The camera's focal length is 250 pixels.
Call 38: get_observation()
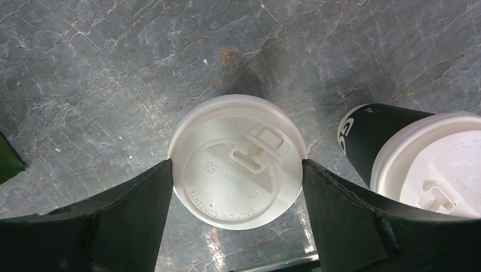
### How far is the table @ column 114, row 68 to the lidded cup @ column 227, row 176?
17.3 centimeters.

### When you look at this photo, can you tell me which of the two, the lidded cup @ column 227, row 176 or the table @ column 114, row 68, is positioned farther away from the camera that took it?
The table.

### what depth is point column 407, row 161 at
15.1 centimeters.

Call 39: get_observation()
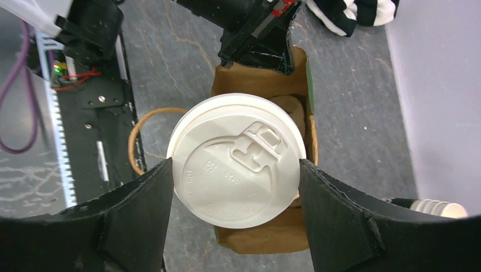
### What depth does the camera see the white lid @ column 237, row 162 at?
14.5 centimeters.

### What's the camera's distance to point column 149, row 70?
47.3 centimeters.

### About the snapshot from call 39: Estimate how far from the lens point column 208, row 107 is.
13.7 centimeters.

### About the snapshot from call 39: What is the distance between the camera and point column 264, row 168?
14.6 centimeters.

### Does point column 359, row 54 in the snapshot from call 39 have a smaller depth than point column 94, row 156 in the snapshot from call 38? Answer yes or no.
No.

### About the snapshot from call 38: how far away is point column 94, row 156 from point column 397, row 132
29.0 centimeters.

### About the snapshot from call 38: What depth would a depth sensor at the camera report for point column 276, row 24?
22.9 centimeters.

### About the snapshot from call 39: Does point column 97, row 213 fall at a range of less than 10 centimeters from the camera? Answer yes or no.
Yes.

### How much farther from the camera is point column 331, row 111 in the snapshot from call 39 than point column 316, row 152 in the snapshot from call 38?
34.4 centimeters.

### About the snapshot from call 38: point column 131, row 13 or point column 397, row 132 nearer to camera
Point column 397, row 132.

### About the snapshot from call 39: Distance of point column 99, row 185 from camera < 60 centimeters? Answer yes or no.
Yes.

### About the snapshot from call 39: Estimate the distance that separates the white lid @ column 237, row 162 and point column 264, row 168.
1.7 centimeters.

